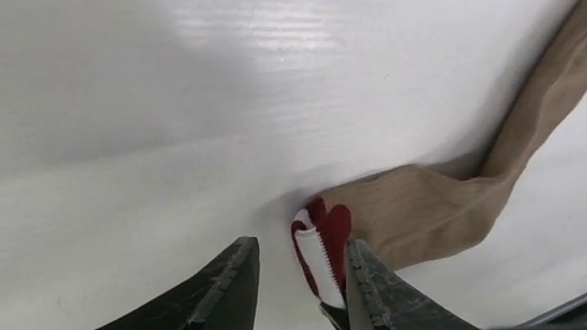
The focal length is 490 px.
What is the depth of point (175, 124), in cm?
16.6
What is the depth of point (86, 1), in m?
0.131
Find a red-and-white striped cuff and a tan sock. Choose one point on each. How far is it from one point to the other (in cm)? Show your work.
Red-and-white striped cuff: pixel (320, 232), depth ≈ 21.1 cm
Tan sock: pixel (417, 214), depth ≈ 25.8 cm
Difference in the image plane ≈ 5.2 cm
Depth difference = 25.8 − 21.1 = 4.7 cm
Straight-line distance = √(difference in the image plane² + depth difference²) = √(5.2² + 4.7²) = 7.0 cm
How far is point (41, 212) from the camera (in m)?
0.159
